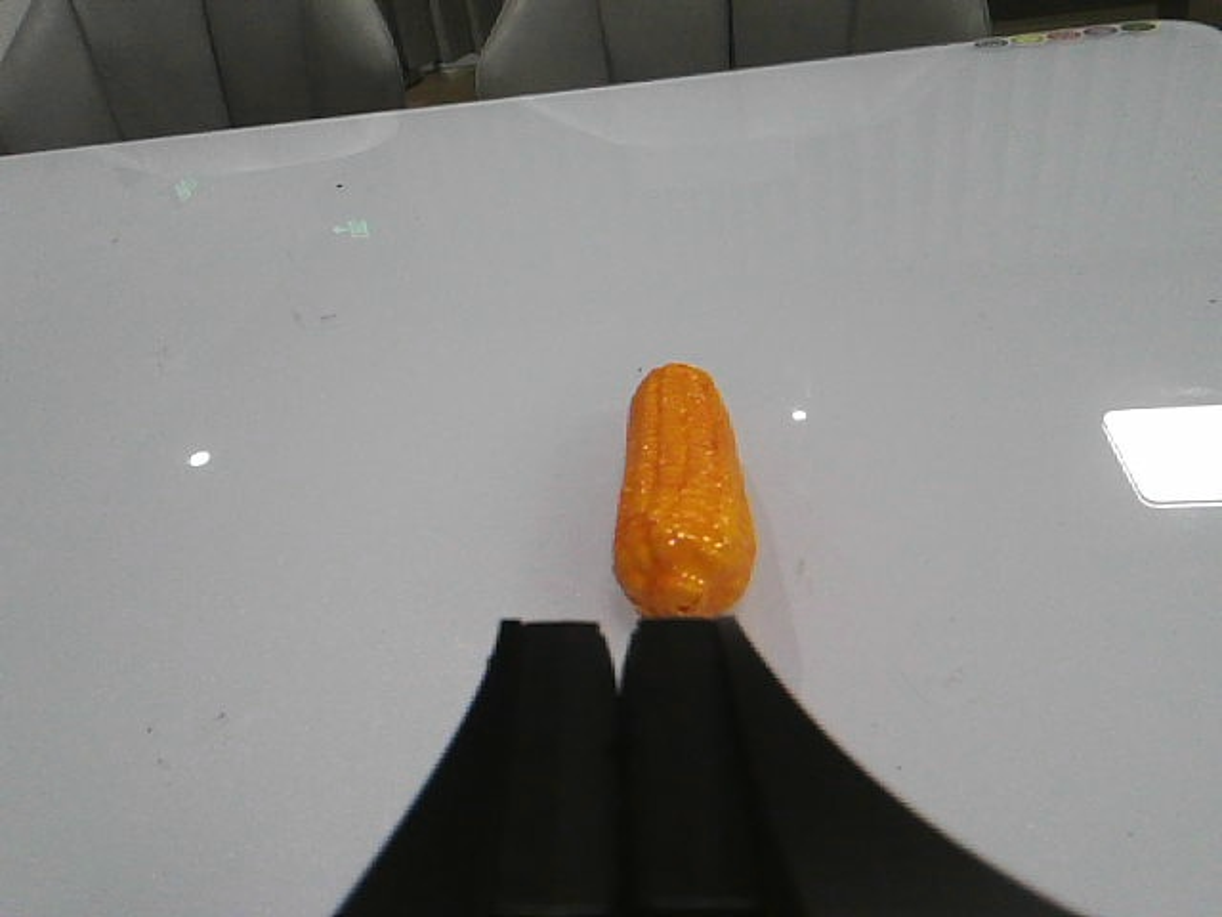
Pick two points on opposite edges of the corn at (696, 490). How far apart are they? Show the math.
Physical size: about 4.2 cm
Opposite edges: (621, 488), (747, 492)
Apparent size = sqrt((747 - 621)^2 + (492 - 488)^2) = 126 px
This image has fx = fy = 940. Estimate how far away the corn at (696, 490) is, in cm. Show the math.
Distance = focal length * physical size / apparent size = 940 * 4.2 / 126 = 31.3 cm
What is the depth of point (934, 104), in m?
0.672
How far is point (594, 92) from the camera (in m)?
0.805
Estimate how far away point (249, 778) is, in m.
0.290
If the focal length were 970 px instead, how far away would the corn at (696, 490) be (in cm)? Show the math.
Distance = focal length * physical size / apparent size = 970 * 4.2 / 126 = 32.3 cm
